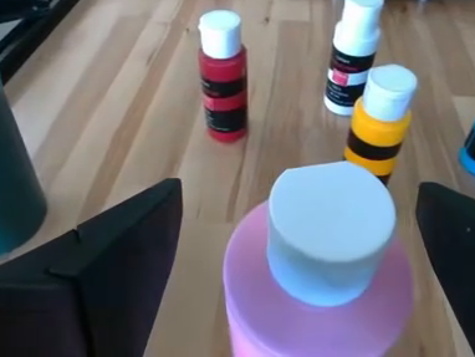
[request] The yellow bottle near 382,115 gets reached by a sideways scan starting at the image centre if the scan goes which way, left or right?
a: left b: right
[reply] b
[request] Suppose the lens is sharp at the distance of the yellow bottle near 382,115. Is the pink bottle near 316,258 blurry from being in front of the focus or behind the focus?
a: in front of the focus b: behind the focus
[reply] a
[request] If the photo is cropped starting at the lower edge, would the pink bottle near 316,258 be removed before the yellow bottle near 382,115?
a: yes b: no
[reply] a
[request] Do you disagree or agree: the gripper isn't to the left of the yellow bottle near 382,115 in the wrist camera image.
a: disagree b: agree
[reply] a
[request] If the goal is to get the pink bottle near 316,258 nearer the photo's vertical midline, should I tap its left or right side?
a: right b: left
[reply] a
